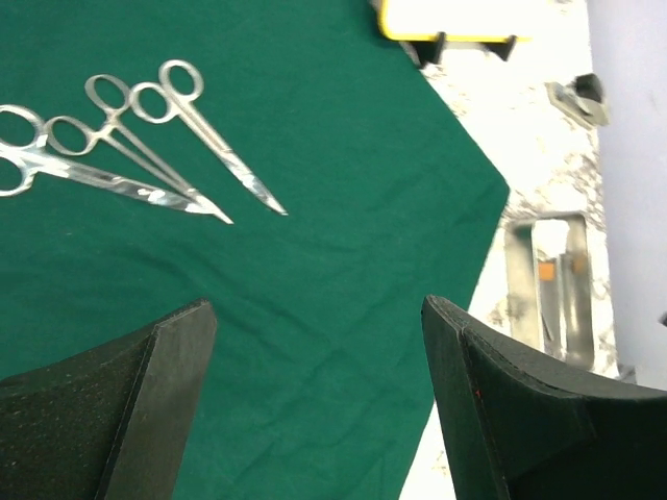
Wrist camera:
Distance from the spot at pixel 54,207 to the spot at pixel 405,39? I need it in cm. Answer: 33.7
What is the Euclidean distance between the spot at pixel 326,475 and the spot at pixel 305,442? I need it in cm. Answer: 4.0
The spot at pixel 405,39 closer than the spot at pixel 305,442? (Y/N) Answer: N
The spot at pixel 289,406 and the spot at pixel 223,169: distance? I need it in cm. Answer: 19.7
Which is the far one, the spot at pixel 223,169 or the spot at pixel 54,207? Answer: spot at pixel 223,169
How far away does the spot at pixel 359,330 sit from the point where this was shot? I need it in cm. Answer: 38.2
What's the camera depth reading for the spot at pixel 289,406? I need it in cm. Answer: 33.6
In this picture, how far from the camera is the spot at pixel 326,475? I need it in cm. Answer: 35.5
